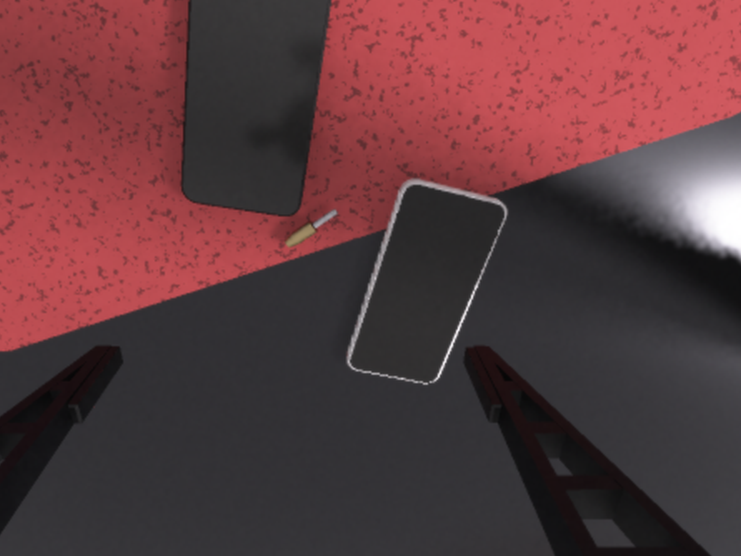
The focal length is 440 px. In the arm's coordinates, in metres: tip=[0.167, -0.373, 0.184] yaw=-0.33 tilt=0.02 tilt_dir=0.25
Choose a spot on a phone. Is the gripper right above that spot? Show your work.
Phone: pixel (253, 60)
Going straight down, the gripper lands at: (310, 189)
Offset right in the image ≈ -0.030 m
Offset up in the image ≈ 0.075 m
Image right, in the arm's axes = (cos(yaw), sin(yaw)) = (cos(-0.33), sin(-0.33)) = (0.946, -0.324)
Image up, in the arm's axes = (-sin(yaw), cos(yaw)) = (0.324, 0.946)
Move = offset right · image right + offset up · image up = -0.030 · (0.946, -0.324) + 0.075 · (0.324, 0.946) = (-0.004, 0.081) m
New position = tip + move = (0.167, -0.373) + (-0.004, 0.081) = (0.163, -0.292) m
Distance to move = √((-0.004)² + 0.081²) = 0.081 m
Lined up (within 0.02 m)? 0.081 ≥ 0.02, so no
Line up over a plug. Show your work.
Plug: pixel (308, 230)
Going straight down, the gripper lands at: (310, 189)
Offset right in the image ≈ -0.001 m
Offset up in the image ≈ -0.025 m
Image right, in the arm's axes = (cos(yaw), sin(yaw)) = (cos(-0.33), sin(-0.33)) = (0.946, -0.324)
Image up, in the arm's axes = (-sin(yaw), cos(yaw)) = (0.324, 0.946)
Move = offset right · image right + offset up · image up = -0.001 · (0.946, -0.324) + (-0.025) · (0.324, 0.946) = (-0.009, -0.023) m
New position = tip + move = (0.167, -0.373) + (-0.009, -0.023) = (0.158, -0.396) m
Distance to move = √((-0.009)² + (-0.023)²) = 0.025 m
Lined up already (within 0.02 m)? 0.025 ≥ 0.02, so no
